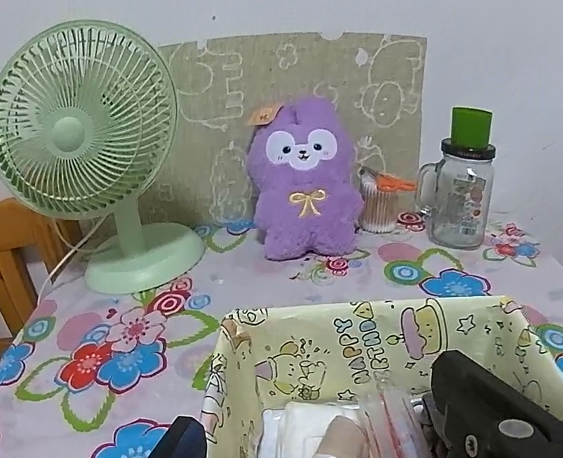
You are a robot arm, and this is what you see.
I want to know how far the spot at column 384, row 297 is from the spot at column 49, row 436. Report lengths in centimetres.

roughly 36.3 centimetres

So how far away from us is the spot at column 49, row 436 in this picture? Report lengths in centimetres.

roughly 28.5 centimetres

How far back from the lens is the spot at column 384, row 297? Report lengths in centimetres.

roughly 43.1 centimetres

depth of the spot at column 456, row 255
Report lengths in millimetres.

roughly 505 millimetres

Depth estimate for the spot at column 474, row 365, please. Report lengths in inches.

roughly 3.7 inches

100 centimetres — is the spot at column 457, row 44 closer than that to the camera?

yes

